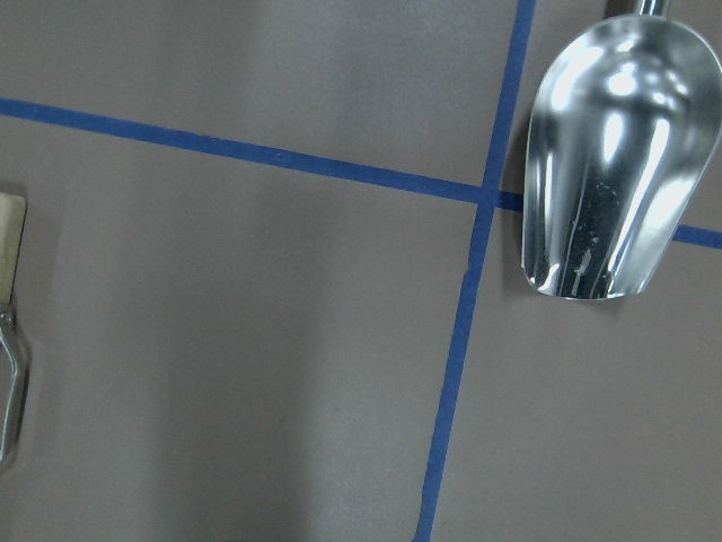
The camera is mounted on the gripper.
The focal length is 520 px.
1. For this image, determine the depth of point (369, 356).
about 30.6 centimeters
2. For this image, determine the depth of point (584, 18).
about 30.1 centimeters
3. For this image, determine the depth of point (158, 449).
about 30.6 centimeters
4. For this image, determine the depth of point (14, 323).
about 30.0 centimeters
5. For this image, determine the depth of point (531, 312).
about 30.6 centimeters
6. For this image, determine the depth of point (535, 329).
about 30.6 centimeters
